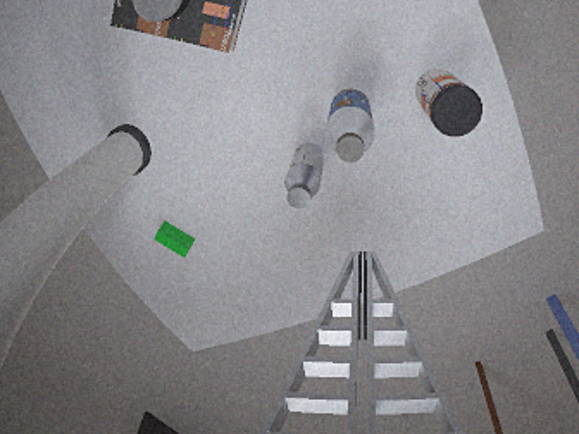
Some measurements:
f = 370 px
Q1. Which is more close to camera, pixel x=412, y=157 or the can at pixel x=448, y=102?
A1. the can at pixel x=448, y=102

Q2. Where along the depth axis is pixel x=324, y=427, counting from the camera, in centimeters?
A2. 237.9 centimeters

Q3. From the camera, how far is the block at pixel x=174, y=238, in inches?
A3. 26.4 inches

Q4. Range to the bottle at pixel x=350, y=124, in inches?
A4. 15.7 inches

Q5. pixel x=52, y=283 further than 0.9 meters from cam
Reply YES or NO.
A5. YES

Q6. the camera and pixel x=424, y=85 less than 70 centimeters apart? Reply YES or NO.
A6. YES

